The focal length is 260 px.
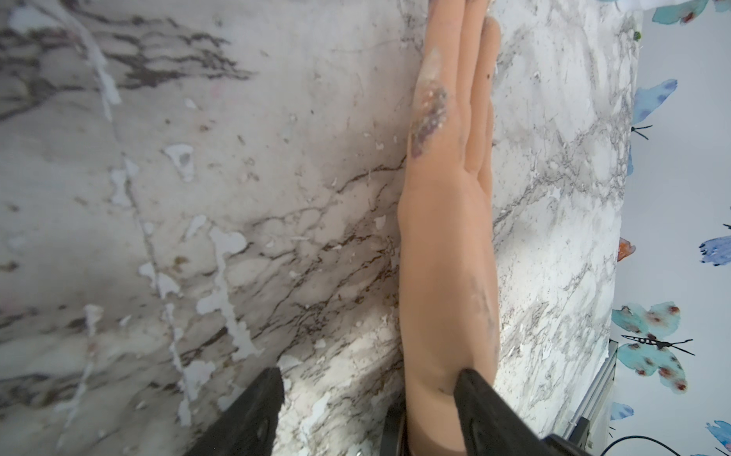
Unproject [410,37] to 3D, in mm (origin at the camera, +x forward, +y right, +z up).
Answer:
(120, 20, 81)

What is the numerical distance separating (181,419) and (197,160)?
0.245 ft

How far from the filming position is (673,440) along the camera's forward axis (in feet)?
1.687

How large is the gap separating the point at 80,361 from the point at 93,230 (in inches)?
1.25

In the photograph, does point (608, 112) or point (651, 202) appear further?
point (651, 202)

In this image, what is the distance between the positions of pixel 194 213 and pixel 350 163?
0.190 feet

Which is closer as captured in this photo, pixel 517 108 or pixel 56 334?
pixel 56 334

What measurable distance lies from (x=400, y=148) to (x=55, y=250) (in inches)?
4.58

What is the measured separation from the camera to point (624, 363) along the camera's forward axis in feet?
1.799

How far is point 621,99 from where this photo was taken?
361mm

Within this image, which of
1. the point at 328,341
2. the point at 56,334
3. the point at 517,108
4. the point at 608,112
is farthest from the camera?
the point at 608,112

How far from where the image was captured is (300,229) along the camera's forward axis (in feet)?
0.322

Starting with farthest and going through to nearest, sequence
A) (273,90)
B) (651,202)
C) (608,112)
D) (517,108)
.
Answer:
(651,202) → (608,112) → (517,108) → (273,90)

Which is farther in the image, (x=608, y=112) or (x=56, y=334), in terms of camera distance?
(x=608, y=112)

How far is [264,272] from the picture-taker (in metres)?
0.092

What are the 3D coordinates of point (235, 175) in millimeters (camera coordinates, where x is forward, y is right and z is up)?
(83, -41, 15)

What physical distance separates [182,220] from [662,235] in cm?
66.4

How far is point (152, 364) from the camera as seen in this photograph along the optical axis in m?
0.075

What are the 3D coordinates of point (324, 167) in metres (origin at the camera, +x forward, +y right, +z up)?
(0.101, -0.016, 0.022)

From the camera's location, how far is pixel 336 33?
0.324 feet

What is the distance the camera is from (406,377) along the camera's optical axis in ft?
0.384

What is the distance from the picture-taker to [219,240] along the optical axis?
0.271 ft

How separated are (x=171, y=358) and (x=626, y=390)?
0.830 m
